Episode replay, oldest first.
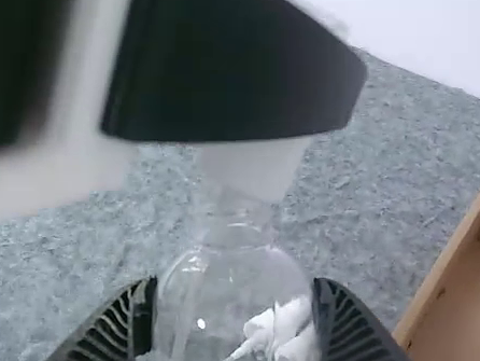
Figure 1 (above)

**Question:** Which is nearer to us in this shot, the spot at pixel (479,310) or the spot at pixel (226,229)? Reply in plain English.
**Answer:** Between the spot at pixel (479,310) and the spot at pixel (226,229), the lens is nearest to the spot at pixel (226,229).

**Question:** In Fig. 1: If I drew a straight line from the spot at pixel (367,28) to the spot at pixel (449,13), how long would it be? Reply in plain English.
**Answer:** Going straight from the spot at pixel (367,28) to the spot at pixel (449,13) covers 3.0 inches.

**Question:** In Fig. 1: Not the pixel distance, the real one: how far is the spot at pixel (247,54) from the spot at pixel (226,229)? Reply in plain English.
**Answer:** Between the spot at pixel (247,54) and the spot at pixel (226,229), the distance is 2.7 inches.

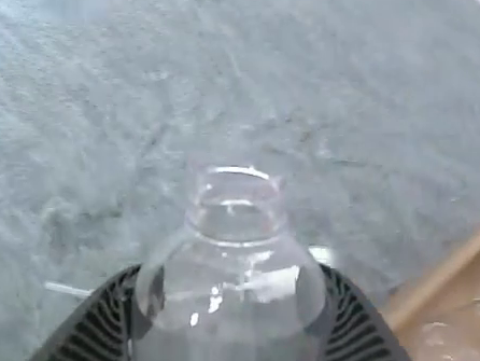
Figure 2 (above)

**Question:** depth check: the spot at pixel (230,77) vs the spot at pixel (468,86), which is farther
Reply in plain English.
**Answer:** Out of the spot at pixel (230,77) and the spot at pixel (468,86), the one further from the camera is the spot at pixel (468,86).

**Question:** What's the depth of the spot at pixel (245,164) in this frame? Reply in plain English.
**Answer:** The camera is separated from the spot at pixel (245,164) by 11.2 inches.

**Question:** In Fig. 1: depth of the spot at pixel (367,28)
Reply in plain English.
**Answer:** The spot at pixel (367,28) sits 18.0 inches from the camera.

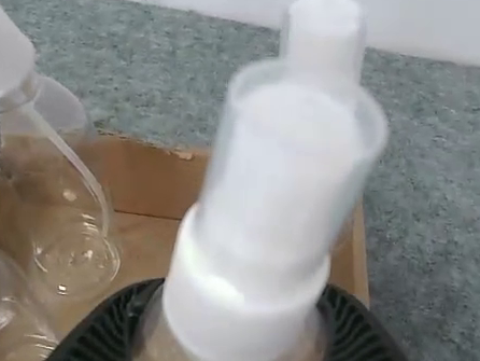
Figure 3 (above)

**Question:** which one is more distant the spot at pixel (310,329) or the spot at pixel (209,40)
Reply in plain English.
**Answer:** Checking the spot at pixel (310,329) against the spot at pixel (209,40), the farther from the camera turns out to be the spot at pixel (209,40).

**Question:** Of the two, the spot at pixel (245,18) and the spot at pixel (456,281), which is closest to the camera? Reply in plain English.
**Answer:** Between the spot at pixel (245,18) and the spot at pixel (456,281), the one closer to the camera is the spot at pixel (456,281).

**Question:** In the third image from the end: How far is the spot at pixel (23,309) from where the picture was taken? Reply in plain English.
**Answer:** The spot at pixel (23,309) lies at roughly 10.0 inches from the camera.

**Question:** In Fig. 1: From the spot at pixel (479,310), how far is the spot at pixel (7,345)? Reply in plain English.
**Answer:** The segment joining the spot at pixel (479,310) and the spot at pixel (7,345) has a length of 9.8 inches.

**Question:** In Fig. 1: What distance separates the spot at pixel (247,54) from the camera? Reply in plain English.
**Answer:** In camera coordinates, the spot at pixel (247,54) has a depth of 2.3 inches.

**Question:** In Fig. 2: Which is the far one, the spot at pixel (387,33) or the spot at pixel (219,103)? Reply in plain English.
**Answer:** When the spot at pixel (387,33) and the spot at pixel (219,103) are compared by camera distance, the farther is the spot at pixel (387,33).

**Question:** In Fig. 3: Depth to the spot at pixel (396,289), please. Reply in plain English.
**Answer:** The z-distance from the camera to the spot at pixel (396,289) is 8.5 inches.

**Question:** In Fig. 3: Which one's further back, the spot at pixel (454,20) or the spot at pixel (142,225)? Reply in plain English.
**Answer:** As for the spot at pixel (454,20) and the spot at pixel (142,225), the farther away is the spot at pixel (454,20).

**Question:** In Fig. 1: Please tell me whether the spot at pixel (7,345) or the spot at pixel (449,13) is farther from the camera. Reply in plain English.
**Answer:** Of the spot at pixel (7,345) and the spot at pixel (449,13), the one sitting further away is the spot at pixel (449,13).

